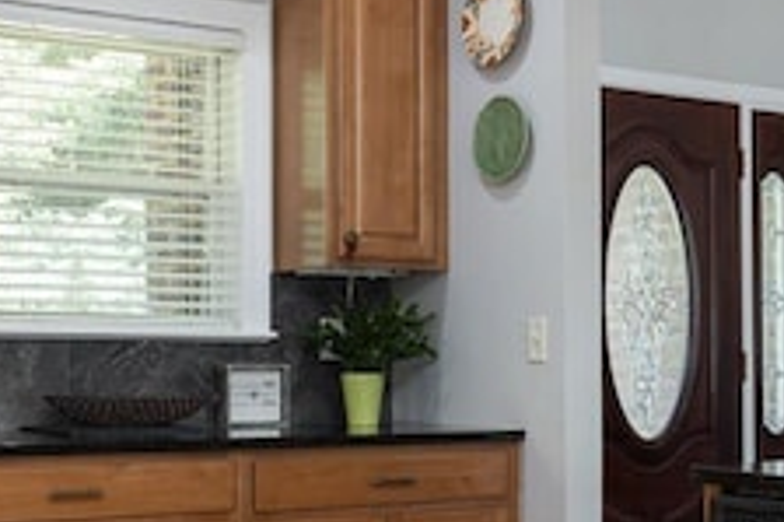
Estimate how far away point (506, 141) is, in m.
4.301
